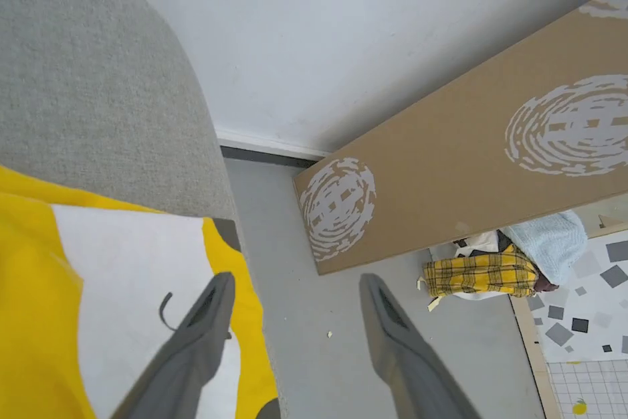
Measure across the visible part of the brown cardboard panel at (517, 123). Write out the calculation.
Real size: about 23.0 cm
Edges: (496, 55), (548, 218)
Size in the image = sqrt((548 - 496)^2 + (218 - 55)^2) = 171 px
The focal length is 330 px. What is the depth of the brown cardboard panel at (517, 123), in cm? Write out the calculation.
Depth = focal length * real size / size in the image = 330 * 23.0 / 171 = 44.4 cm
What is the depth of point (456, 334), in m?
1.19
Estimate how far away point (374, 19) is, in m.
0.40
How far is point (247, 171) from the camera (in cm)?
71.7
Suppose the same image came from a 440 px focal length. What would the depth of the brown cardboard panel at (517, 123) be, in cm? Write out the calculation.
Depth = focal length * real size / size in the image = 440 * 23.0 / 171 = 59.2 cm
